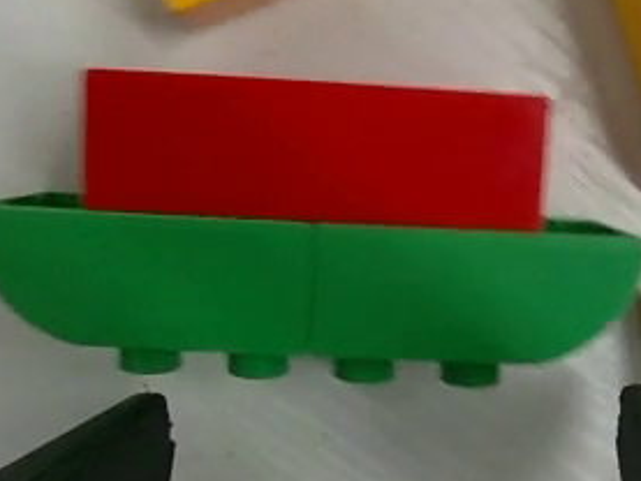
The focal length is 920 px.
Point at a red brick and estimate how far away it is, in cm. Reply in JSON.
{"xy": [318, 149], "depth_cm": 12.4}
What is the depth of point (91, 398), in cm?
15.9
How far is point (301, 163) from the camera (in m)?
0.125
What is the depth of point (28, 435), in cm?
15.9
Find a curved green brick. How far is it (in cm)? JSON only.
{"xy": [304, 280], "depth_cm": 12.7}
